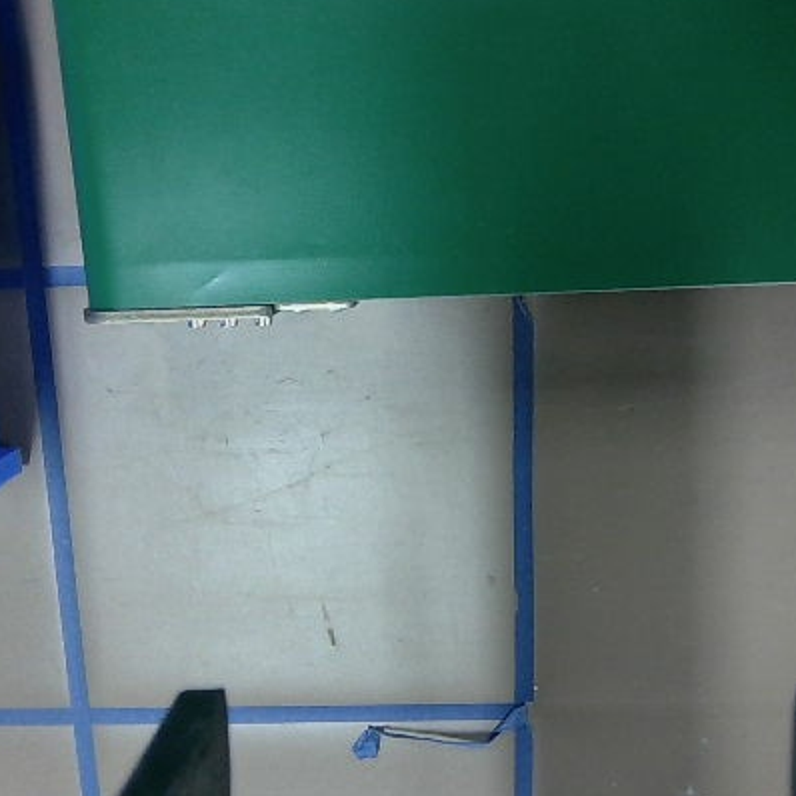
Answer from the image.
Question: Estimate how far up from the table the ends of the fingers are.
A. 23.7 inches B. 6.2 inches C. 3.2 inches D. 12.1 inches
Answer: D

